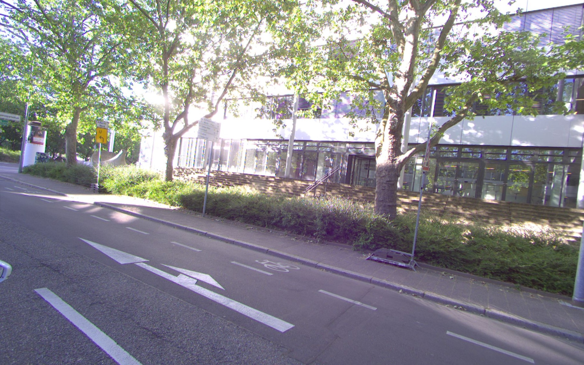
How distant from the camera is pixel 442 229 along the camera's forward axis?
8361 mm

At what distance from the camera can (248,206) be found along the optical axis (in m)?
10.9

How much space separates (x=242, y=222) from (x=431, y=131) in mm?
6630

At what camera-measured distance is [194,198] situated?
39.7ft

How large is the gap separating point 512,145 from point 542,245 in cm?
1270

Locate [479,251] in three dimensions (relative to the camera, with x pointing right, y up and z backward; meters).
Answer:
(4.59, -1.45, -7.40)

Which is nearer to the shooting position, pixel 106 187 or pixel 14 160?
pixel 106 187

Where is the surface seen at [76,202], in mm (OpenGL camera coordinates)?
(-8648, -443, -11981)

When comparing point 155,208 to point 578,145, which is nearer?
point 155,208

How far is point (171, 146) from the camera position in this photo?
545 inches

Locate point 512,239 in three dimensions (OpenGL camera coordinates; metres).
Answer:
(5.57, -1.19, -7.61)

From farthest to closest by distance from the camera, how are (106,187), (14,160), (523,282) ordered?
(14,160) → (106,187) → (523,282)

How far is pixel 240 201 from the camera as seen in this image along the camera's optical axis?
11.4 m

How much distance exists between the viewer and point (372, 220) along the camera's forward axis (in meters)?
8.23

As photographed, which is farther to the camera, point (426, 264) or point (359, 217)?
point (359, 217)

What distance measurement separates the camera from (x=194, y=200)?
12.0 m

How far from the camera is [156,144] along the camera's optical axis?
115 feet

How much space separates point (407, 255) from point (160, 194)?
1032 cm

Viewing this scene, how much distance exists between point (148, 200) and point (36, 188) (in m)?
6.64

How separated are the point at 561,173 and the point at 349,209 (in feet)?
49.8

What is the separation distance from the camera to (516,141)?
56.0ft

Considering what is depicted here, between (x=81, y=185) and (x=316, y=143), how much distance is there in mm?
19279

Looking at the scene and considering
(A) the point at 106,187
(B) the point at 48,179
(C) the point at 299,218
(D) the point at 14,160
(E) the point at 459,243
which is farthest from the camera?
(D) the point at 14,160
